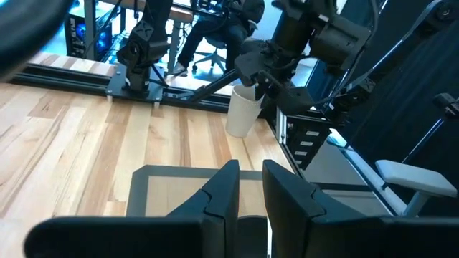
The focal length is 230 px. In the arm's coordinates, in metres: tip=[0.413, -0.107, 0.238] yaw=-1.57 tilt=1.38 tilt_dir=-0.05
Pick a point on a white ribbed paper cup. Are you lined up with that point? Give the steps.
White ribbed paper cup: at (244, 110)
Where the gripper would land, going straight down: below the image
Error right in the image ≈ 0.055 m
Error up in the image ≈ 0.392 m
Image right, in the arm's axes = (cos(yaw), sin(yaw)) = (cos(-1.57), sin(-1.57)) = (0.001, -1.000)
Image up, in the arm's axes = (-sin(yaw), cos(yaw)) = (1.000, 0.001)
Move = error right · image right + error up · image up = 0.055 · (0.001, -1.000) + 0.392 · (1.000, 0.001) = (0.392, -0.055) m
New position = tip + move = (0.413, -0.107) + (0.392, -0.055) = (0.805, -0.162) m
Length of the move = √(0.392² + (-0.055)²) = 0.396 m
Lined up (within 0.02 m)? 0.396 ≥ 0.02, so no
